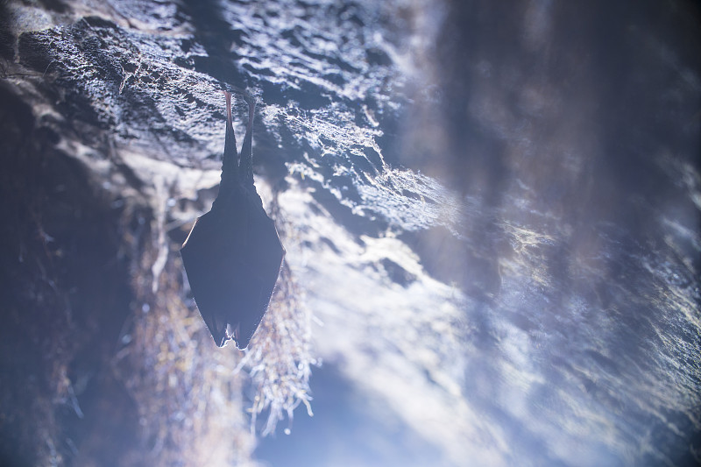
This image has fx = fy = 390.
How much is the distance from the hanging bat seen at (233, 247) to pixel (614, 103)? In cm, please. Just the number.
12.3
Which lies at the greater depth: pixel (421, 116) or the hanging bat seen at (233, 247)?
hanging bat seen at (233, 247)
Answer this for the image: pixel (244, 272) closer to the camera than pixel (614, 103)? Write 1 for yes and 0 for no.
0
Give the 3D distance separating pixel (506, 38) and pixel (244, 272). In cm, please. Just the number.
11.0
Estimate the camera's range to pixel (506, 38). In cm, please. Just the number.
9.1
